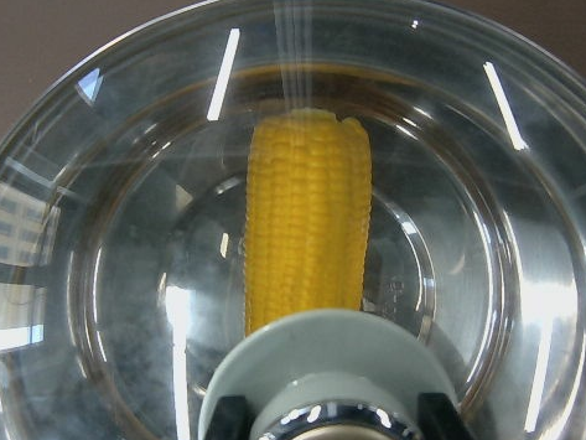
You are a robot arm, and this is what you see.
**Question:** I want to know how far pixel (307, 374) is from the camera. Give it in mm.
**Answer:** 138

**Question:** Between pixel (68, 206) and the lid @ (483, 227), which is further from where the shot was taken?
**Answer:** lid @ (483, 227)

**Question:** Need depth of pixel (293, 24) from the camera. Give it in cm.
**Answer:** 17.3

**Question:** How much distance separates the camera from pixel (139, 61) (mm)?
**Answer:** 172

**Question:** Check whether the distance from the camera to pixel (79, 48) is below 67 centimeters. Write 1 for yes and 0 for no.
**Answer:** 1

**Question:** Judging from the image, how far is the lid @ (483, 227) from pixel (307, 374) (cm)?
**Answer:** 14.4

